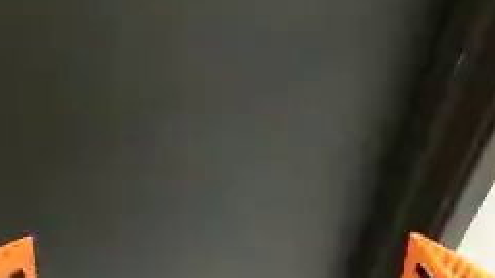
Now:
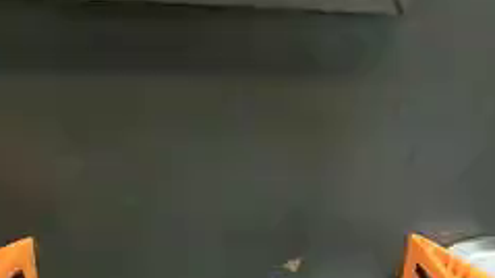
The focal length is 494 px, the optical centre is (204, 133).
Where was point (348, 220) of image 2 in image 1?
out of view
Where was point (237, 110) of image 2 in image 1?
out of view
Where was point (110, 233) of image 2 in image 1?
out of view
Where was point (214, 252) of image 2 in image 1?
out of view
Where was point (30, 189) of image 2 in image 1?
out of view
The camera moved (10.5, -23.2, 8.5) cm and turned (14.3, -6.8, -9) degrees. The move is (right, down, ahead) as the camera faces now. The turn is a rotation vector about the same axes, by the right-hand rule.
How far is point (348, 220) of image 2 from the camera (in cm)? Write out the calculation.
In image 1: out of view, so can't triangulate
Depth by eye ≈ 20.7 cm
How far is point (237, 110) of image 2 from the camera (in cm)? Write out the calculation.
In image 1: out of view, so can't triangulate
Depth by eye ≈ 17.9 cm
